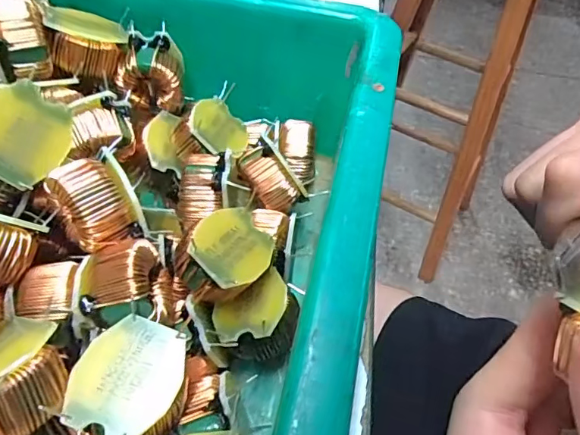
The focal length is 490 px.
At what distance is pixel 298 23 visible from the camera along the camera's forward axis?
20.4 cm

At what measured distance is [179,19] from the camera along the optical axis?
0.211 meters

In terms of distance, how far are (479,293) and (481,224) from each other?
0.726ft

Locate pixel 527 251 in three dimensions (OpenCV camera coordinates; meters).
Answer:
(0.576, 0.084, 1.189)

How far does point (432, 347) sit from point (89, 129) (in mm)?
329

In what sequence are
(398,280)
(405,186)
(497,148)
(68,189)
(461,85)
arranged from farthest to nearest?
(461,85), (497,148), (405,186), (398,280), (68,189)

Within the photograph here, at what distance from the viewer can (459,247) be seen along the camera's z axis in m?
1.199

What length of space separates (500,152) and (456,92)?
312 millimetres

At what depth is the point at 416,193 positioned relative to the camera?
1.289 metres

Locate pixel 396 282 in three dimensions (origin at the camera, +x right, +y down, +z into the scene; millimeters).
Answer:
(241, 147, 1111)

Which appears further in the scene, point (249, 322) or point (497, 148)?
point (497, 148)

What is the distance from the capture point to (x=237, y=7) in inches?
8.02

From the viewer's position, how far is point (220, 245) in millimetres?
156

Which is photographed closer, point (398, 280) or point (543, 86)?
point (398, 280)

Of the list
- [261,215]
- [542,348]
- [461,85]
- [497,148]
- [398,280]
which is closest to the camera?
[542,348]

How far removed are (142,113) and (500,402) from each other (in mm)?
174

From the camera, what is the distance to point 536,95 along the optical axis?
1719 millimetres

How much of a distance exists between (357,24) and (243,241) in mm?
102

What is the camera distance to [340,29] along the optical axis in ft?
0.661

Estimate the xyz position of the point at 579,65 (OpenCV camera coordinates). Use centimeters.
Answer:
(109.4, -57.4, 185.0)

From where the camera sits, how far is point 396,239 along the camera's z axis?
46.66 inches

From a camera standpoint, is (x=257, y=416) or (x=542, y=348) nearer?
(x=542, y=348)

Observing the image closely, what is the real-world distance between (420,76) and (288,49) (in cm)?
151.8
